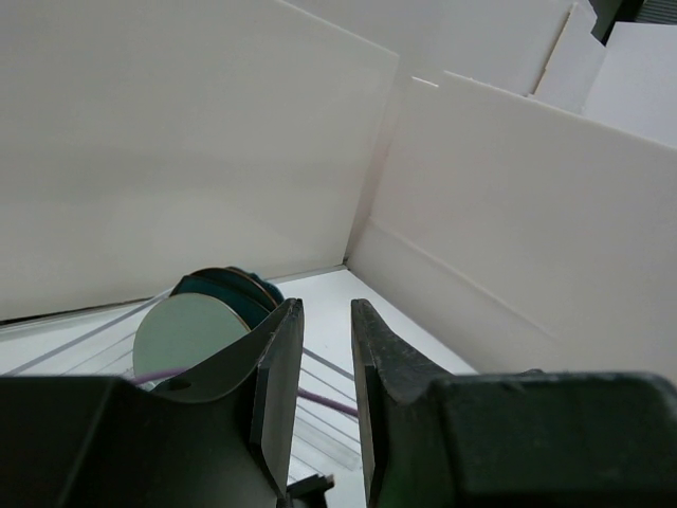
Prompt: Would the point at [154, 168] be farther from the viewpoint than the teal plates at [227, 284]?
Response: Yes.

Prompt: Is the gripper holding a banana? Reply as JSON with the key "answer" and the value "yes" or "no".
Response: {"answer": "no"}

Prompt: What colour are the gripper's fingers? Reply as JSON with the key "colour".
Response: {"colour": "black"}

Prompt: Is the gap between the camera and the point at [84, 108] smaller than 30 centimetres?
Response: No.

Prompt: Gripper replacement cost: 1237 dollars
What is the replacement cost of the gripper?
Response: The gripper's replacement cost is 1237 dollars.

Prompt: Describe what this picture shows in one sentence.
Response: A dark two-fingered gripper is open in front of a wire rack holding a few round green plates, with plain white panels behind it.

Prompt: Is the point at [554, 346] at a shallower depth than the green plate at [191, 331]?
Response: No.

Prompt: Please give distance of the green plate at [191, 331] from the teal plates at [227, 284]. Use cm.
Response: About 7.5 centimetres.

